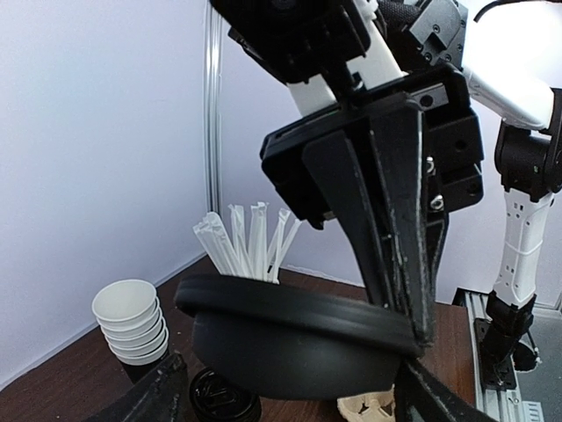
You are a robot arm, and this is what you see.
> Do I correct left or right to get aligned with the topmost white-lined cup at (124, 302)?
left
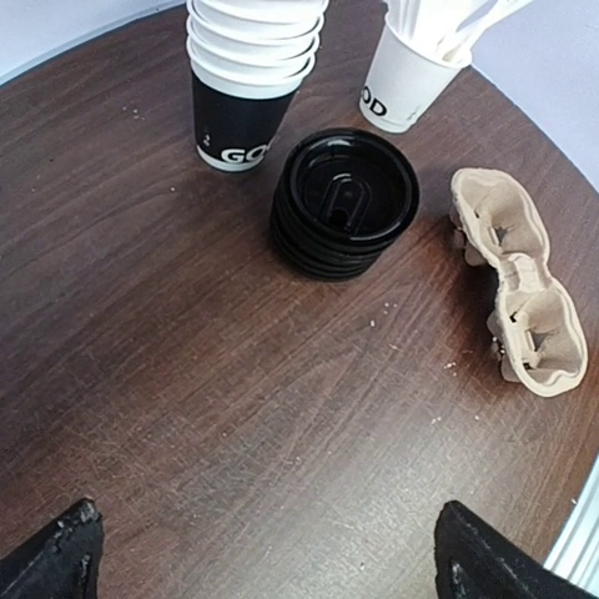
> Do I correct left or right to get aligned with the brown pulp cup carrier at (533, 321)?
right
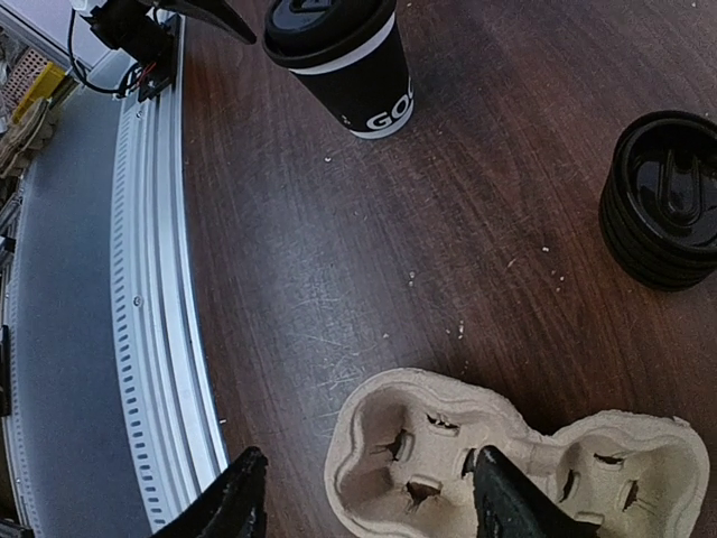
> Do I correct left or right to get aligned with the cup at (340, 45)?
left
